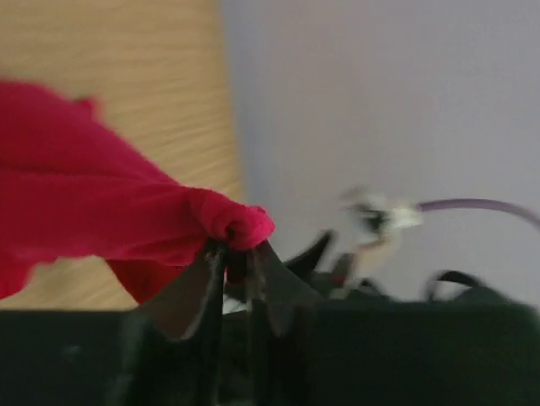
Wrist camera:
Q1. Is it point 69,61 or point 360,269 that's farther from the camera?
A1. point 69,61

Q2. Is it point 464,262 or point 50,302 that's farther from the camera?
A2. point 464,262

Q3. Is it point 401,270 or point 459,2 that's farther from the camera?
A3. point 401,270

